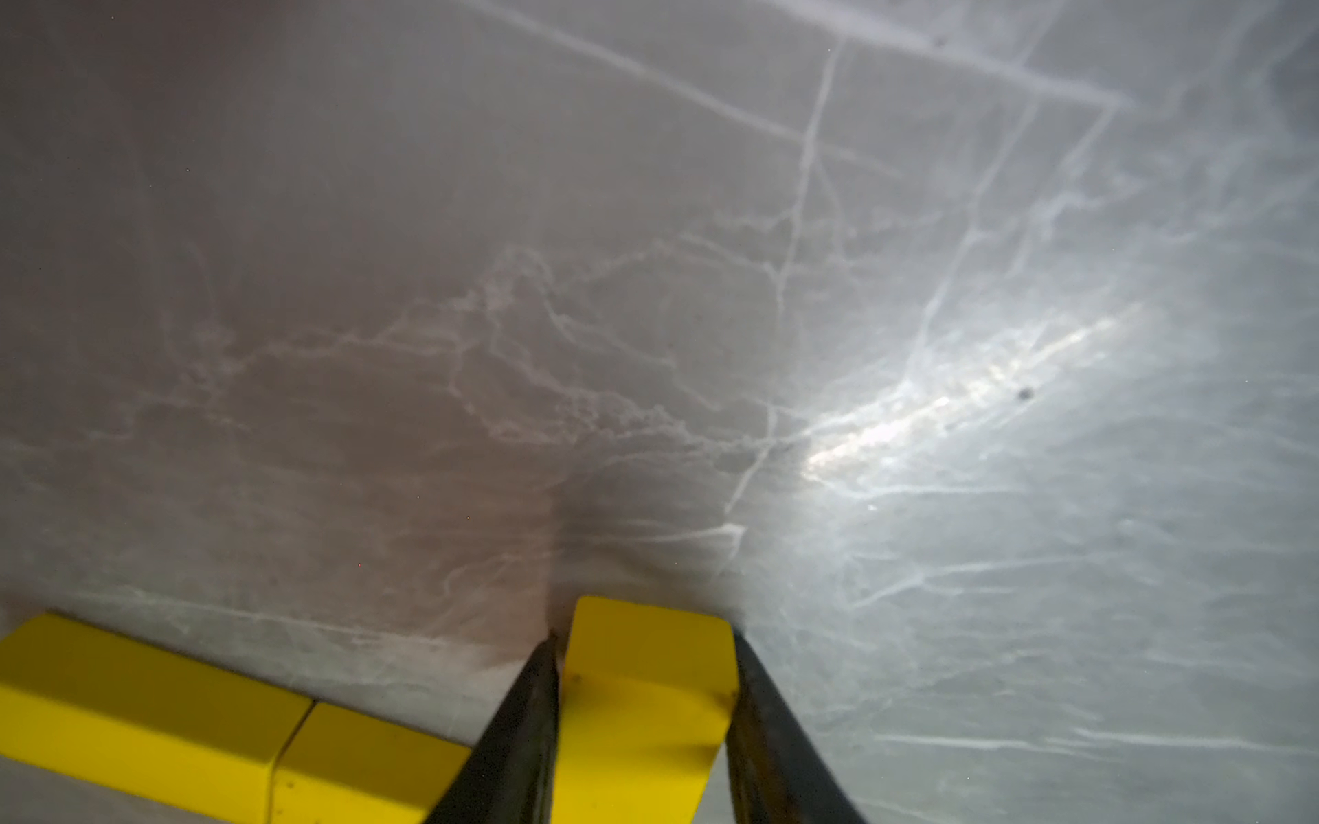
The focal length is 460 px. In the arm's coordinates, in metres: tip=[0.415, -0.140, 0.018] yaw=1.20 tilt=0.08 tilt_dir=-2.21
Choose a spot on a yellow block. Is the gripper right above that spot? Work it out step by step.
Yellow block: at (642, 713)
Going straight down, the gripper lands at: (645, 666)
Gap right in the image ≈ 0.000 m
Gap up in the image ≈ 0.003 m
Image right, in the arm's axes = (cos(yaw), sin(yaw)) = (cos(1.20), sin(1.20)) = (0.362, 0.932)
Image up, in the arm's axes = (-sin(yaw), cos(yaw)) = (-0.932, 0.362)
Move = gap right × image right + gap up × image up = 0.000 × (0.362, 0.932) + 0.003 × (-0.932, 0.362) = (-0.003, 0.001) m
Goal = tip + move = (0.415, -0.140) + (-0.003, 0.001) = (0.412, -0.139) m
Distance to move = √((-0.003)² + 0.001²) = 0.003 m
Lined up (within 0.02 m)? 0.003 < 0.02, so yes
